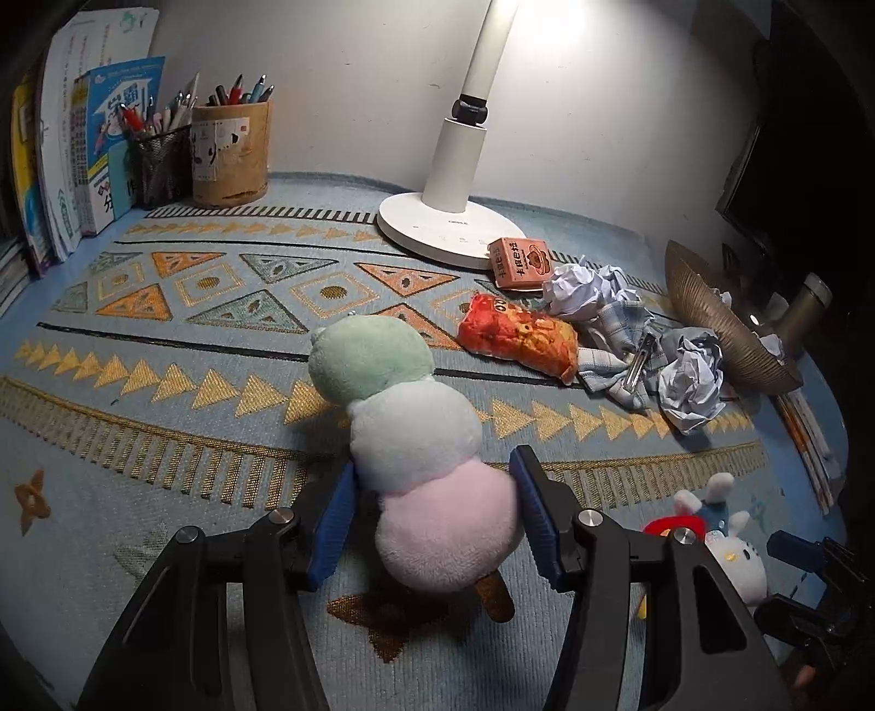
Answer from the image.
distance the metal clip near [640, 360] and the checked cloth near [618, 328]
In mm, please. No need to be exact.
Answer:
29 millimetres
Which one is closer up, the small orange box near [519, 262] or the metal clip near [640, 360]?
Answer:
the metal clip
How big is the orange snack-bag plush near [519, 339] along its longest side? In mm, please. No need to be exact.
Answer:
80 millimetres
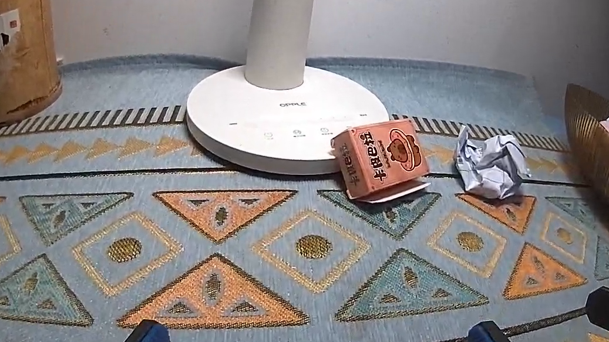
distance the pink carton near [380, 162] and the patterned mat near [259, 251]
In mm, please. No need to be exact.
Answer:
89 millimetres
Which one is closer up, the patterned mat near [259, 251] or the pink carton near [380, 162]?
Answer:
the patterned mat
